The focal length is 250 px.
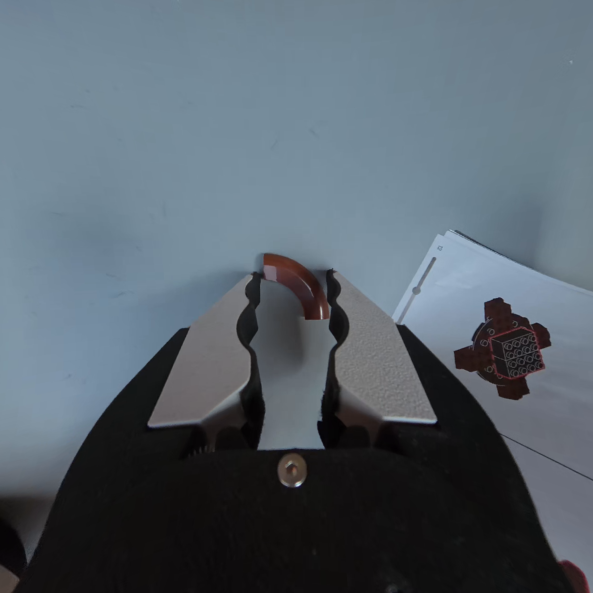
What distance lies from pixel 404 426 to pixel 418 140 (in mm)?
157

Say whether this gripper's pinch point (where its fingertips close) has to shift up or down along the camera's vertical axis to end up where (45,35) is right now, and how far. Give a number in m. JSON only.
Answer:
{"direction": "up", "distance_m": 0.132}

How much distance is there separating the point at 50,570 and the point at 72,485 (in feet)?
0.043

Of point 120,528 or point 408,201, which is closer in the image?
point 120,528

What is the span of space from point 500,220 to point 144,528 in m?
0.206

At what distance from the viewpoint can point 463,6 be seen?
0.454 feet

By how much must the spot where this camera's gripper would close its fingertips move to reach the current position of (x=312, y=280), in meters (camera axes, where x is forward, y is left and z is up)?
(-0.002, -0.011, -0.003)

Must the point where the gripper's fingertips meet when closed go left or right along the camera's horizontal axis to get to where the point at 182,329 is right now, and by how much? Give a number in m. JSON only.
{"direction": "left", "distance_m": 0.041}

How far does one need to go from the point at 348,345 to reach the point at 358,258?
0.083m

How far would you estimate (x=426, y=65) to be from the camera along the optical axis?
0.142 metres

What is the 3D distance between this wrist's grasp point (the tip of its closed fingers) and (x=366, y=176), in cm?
7.3

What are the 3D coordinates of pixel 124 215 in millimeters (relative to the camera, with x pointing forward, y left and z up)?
(151, 104, 49)

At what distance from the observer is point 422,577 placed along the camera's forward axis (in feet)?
0.125

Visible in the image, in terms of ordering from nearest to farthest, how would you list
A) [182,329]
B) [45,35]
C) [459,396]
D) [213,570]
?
1. [213,570]
2. [459,396]
3. [182,329]
4. [45,35]

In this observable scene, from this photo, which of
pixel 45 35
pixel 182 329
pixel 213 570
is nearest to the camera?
pixel 213 570

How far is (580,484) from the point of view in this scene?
0.308 ft

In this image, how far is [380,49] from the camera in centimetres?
14.1

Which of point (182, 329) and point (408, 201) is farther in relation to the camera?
point (408, 201)

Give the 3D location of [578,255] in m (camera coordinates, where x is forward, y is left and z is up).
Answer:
(0.155, -0.175, 0.026)

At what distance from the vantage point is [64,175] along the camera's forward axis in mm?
148

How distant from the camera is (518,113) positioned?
0.476ft

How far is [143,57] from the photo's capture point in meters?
0.140

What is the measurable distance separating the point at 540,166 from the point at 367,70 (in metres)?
0.118

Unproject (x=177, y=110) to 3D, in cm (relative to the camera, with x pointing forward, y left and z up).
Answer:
(14.4, 6.9, 10.8)

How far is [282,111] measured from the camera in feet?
0.474

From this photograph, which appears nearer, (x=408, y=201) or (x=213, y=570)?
(x=213, y=570)

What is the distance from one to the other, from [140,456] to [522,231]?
213 millimetres
